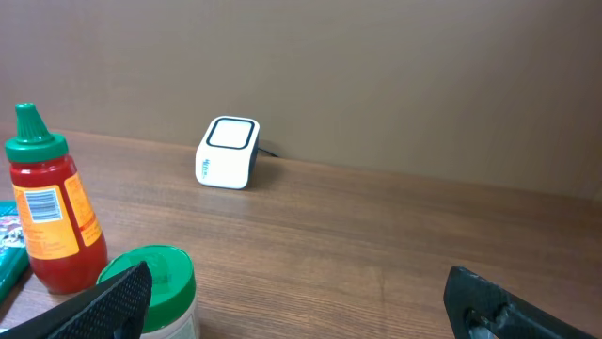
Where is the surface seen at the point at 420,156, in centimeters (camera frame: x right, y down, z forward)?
(24.5, -2.3, 60.8)

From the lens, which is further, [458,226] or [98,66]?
[98,66]

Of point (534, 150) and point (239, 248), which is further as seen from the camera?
point (534, 150)

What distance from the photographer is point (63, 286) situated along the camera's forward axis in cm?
28.7

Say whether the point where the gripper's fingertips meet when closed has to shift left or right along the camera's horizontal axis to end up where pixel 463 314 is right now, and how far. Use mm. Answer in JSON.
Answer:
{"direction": "right", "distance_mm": 46}

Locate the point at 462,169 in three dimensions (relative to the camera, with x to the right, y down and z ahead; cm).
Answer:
(32.9, 0.3, 60.8)

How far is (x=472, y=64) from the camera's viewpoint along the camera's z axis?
20.75 inches

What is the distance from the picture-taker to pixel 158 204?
449mm

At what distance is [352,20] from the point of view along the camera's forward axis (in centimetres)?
52.1

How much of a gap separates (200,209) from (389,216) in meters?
0.29

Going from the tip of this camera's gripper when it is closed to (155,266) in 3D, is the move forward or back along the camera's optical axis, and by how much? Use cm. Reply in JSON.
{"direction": "forward", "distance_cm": 13.3}

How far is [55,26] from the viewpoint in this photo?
58.7 cm

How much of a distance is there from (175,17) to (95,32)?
6.68 inches

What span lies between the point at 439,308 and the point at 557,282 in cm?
18.0

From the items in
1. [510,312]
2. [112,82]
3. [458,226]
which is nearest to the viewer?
[510,312]

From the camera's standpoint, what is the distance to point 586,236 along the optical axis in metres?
0.48

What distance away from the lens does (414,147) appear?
601mm

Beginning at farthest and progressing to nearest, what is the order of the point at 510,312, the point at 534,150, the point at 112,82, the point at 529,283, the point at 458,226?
1. the point at 112,82
2. the point at 534,150
3. the point at 458,226
4. the point at 529,283
5. the point at 510,312

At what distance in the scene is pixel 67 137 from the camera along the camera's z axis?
2.107 ft

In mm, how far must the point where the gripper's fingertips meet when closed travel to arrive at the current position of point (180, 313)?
153

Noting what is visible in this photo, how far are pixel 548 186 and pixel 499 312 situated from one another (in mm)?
697

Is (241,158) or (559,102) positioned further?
(559,102)

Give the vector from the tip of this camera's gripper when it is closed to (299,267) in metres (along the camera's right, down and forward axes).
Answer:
(0.002, 0.082, 0.263)

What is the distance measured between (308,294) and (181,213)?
22.1 centimetres

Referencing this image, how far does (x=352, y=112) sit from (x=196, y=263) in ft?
1.28

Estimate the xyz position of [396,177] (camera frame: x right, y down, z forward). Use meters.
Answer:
(0.196, 0.018, 0.608)

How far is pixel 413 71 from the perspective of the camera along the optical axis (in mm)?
543
